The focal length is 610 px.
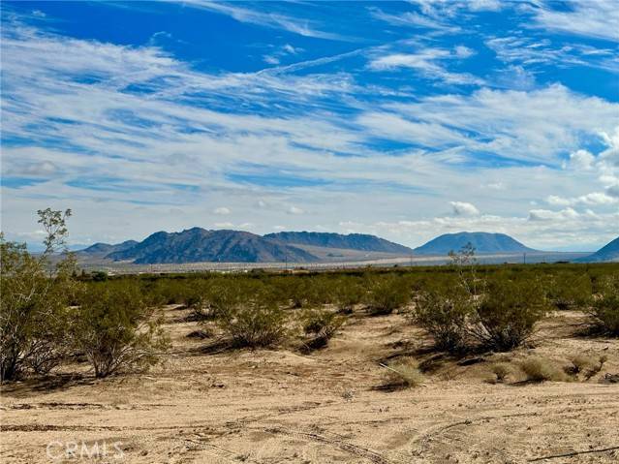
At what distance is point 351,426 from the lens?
9.80 metres

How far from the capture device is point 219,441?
9188mm

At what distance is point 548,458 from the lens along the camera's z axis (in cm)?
808

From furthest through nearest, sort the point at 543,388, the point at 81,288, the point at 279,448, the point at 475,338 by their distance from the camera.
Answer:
the point at 475,338 > the point at 81,288 > the point at 543,388 > the point at 279,448

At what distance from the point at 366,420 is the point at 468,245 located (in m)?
9.98

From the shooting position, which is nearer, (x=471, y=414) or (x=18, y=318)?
(x=471, y=414)

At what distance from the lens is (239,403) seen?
39.4ft

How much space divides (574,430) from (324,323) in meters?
11.6

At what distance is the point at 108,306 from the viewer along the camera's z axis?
14785 millimetres

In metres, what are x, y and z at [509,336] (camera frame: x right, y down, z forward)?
(5.58, 2.93, 16.93)

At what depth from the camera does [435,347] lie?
1793cm

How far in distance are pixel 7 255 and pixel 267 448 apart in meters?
8.60

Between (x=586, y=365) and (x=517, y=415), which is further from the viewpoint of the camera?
(x=586, y=365)

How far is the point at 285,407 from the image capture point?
1148cm

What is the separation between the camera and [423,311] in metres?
18.2

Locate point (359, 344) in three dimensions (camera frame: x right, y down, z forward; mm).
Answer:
(1639, 3660, 19701)

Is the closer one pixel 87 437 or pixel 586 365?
pixel 87 437

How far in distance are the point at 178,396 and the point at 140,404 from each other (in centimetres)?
98

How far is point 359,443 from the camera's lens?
891 cm

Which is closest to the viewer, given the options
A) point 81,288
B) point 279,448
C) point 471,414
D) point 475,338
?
point 279,448

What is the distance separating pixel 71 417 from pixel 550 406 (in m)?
8.52

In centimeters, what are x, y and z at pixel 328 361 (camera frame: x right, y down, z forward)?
(55, 370, 1723)

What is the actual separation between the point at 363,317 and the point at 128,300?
45.0ft
